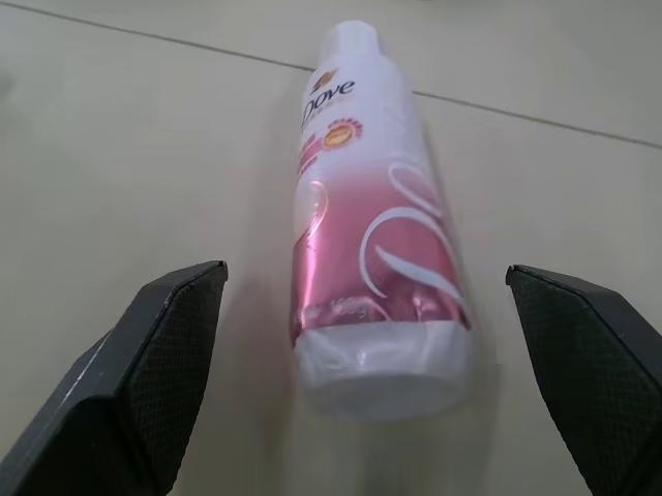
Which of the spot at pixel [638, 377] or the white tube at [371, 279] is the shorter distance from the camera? The spot at pixel [638, 377]
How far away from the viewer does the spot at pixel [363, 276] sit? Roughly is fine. 82 mm
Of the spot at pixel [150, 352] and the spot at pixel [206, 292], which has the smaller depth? The spot at pixel [150, 352]
